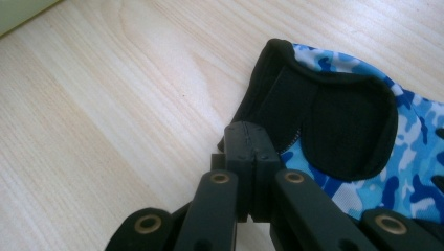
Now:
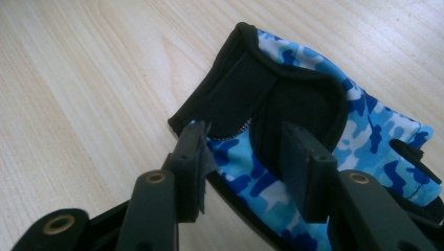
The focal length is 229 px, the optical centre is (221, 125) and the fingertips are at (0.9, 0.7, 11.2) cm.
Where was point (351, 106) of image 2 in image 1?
[398, 101]
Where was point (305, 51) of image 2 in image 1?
[340, 57]
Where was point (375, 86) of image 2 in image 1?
[409, 79]
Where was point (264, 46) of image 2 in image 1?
[300, 57]
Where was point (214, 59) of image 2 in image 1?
[249, 72]
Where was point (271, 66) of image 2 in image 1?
[310, 75]
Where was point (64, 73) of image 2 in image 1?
[103, 103]
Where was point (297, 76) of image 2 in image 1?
[338, 82]
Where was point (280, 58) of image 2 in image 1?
[317, 66]
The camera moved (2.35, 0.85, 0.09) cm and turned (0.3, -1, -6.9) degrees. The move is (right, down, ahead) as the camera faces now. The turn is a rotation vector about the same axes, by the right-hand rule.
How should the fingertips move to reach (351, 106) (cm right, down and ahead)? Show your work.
Same point in image 1: (398, 101)
Lens distortion: small
With the camera's turn undone = (398, 101) rotated by (-0.3, 1, 6.9) degrees = (406, 124)
Shift in x = 406 - 351 = 55 px
Pixels from centre = 406 - 221 = 185 px
Depth = (focal length * move right - pixels from centre * move ahead) / shift = (229 * 2.35 - 185 * 0.09) / 55 = (538.15 - 16.65) / 55 = 521.5 / 55 = 9.5 cm
Right of the camera = (x - centre x) * depth / focal length = (351 - 221) * 9.5 / 229 = 5.4 cm
Down from the camera = (y - centre y) * depth / focal length = (106 - 125) * 9.5 / 229 = -0.8 cm
From the fingertips = (right, down, depth) - fingertips = (5.4, -0.8, 9.5) - (0.9, 0.7, 11.2) = (4.5, -1.5, -1.7) cm
Between the fingers? no
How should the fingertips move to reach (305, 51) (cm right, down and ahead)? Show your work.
Same point in image 1: (340, 57)
Lens distortion: small
With the camera's turn undone = (340, 57) rotated by (-0.3, 1, 6.9) degrees = (352, 73)
Shift in x = 352 - 305 = 47 px
Pixels from centre = 352 - 221 = 131 px
Depth = (focal length * move right - pixels from centre * move ahead) / shift = (229 * 2.35 - 131 * 0.09) / 47 = (538.15 - 11.79) / 47 = 526.36 / 47 = 11.2 cm
Right of the camera = (x - centre x) * depth / focal length = (305 - 221) * 11.2 / 229 = 4.1 cm
Down from the camera = (y - centre y) * depth / focal length = (51 - 125) * 11.2 / 229 = -3.6 cm
From the fingertips = (right, down, depth) - fingertips = (4.1, -3.6, 11.2) - (0.9, 0.7, 11.2) = (3.2, -4.3, 0.0) cm
Between the fingers? no
